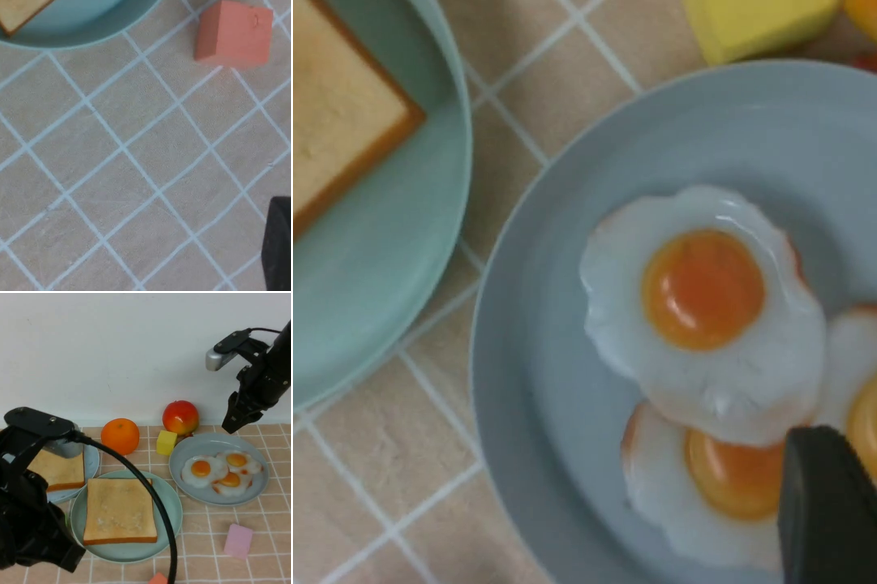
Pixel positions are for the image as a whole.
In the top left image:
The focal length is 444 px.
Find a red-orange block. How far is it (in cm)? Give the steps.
Pixel: (234, 33)
Edge pixels: (198, 29), (271, 40)
Size in pixels = sqrt((271 - 198)**2 + (40 - 29)**2) = 74 px
Physical size ~ 4.8 cm
Depth = focal length * physical size / size in pixels = 444 * 4.8 / 74 = 28.8 cm
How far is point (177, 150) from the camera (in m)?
0.30
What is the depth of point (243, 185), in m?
0.32
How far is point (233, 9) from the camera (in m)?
0.28
